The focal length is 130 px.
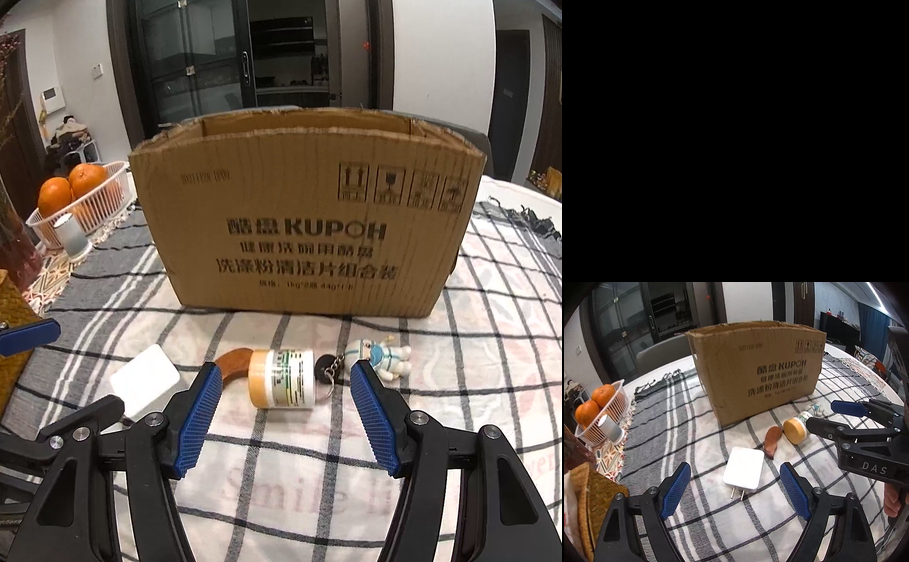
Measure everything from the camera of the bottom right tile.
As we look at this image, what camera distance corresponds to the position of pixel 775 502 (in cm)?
14.5

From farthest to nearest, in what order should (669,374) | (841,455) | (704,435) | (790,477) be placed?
(669,374) → (704,435) → (790,477) → (841,455)

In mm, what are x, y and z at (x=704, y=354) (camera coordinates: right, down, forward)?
(-34, -83, 129)

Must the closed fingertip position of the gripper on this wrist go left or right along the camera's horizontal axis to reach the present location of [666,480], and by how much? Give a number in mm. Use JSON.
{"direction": "left", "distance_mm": 51}

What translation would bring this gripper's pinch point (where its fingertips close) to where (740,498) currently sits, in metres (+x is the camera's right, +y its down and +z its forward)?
(0.008, 0.056, 0.023)

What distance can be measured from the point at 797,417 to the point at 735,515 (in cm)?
16.0

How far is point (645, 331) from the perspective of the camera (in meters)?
1.92

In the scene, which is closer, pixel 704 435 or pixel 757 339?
pixel 757 339

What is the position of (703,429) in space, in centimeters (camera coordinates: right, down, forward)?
(-5.7, 0.1, 23.2)

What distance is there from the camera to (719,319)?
1.03 metres

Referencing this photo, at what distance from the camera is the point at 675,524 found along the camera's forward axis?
132mm

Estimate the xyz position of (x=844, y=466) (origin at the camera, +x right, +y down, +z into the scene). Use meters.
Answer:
(0.078, 0.027, 0.067)

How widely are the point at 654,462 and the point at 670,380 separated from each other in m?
0.30

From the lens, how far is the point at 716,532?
127 mm

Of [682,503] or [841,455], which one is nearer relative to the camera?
[841,455]

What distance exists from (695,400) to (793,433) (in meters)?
0.22

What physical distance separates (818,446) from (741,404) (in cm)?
14.5

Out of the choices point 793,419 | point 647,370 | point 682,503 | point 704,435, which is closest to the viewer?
point 682,503

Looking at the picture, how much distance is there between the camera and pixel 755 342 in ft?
0.45

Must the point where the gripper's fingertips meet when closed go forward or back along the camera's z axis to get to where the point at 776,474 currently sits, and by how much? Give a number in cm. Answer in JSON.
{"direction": "forward", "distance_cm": 3.9}

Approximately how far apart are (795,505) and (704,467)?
0.14 m

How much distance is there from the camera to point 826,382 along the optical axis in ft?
0.99

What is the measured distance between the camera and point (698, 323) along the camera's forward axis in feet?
3.78

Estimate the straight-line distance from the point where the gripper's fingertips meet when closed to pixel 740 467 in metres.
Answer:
0.03

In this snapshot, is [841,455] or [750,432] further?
[750,432]

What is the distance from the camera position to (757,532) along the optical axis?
0.402 ft

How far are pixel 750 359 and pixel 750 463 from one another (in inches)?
5.22
